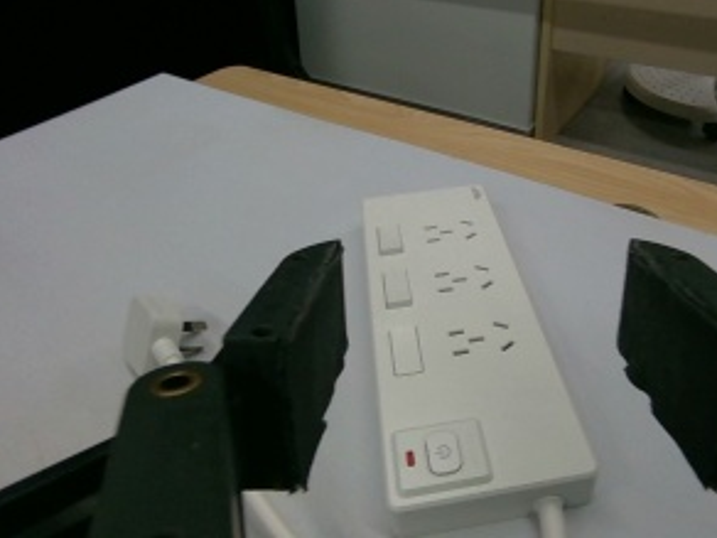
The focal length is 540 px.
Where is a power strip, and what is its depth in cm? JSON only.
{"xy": [484, 443], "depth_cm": 22.3}
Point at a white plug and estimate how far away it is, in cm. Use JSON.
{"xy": [155, 325], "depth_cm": 26.8}
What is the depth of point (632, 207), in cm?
41.9
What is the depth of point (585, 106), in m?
1.85
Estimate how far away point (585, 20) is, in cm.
136.1
